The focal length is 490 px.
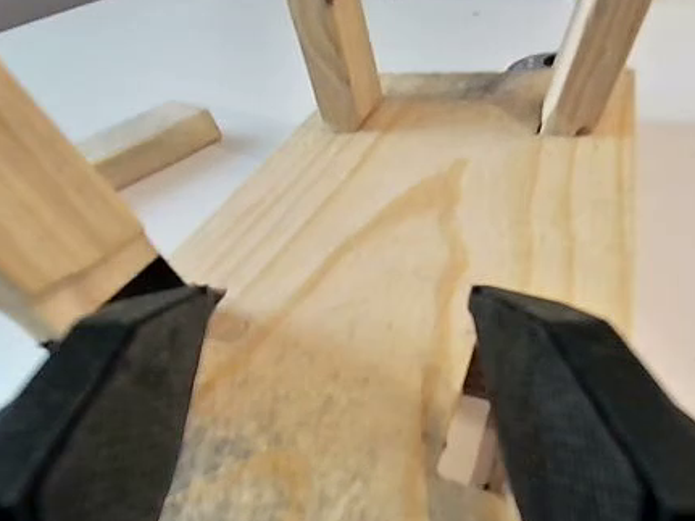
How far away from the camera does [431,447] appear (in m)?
0.105

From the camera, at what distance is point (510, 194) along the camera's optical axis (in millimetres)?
180

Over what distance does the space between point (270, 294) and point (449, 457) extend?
7.8 centimetres

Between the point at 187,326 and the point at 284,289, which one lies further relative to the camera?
the point at 284,289

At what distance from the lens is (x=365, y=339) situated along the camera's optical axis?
0.132 meters

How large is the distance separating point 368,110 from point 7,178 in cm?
18.0

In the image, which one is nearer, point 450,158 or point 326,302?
point 326,302

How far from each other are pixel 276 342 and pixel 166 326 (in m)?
0.059

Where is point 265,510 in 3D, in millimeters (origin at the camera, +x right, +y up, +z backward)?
(-17, -52, -98)

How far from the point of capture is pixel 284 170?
22.4 cm

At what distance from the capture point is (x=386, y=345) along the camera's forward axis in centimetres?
12.9

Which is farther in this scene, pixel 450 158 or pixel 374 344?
pixel 450 158

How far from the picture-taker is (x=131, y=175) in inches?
10.34

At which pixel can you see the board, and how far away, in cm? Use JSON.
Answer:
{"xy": [399, 245], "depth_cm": 16.6}

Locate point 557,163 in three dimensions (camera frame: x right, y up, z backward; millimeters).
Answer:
(79, 36, -192)

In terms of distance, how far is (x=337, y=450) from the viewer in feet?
0.349

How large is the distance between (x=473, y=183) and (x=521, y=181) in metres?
0.017

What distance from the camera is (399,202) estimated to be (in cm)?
18.8
